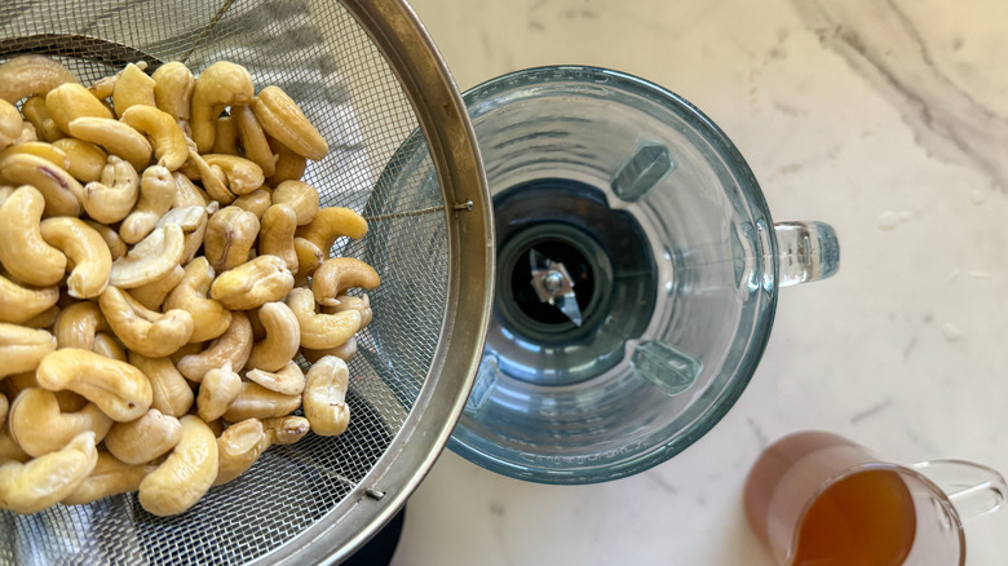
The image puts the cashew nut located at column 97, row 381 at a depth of 24.4 centimetres.
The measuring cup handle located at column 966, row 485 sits 34.1 centimetres from the camera.
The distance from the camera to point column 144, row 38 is 31.5 centimetres.
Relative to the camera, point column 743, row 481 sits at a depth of 37.2 centimetres.
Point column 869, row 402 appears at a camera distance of 38.1 centimetres.
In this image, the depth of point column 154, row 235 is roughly 26.1 centimetres.
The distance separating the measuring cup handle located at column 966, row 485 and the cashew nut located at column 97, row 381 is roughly 29.2 centimetres.
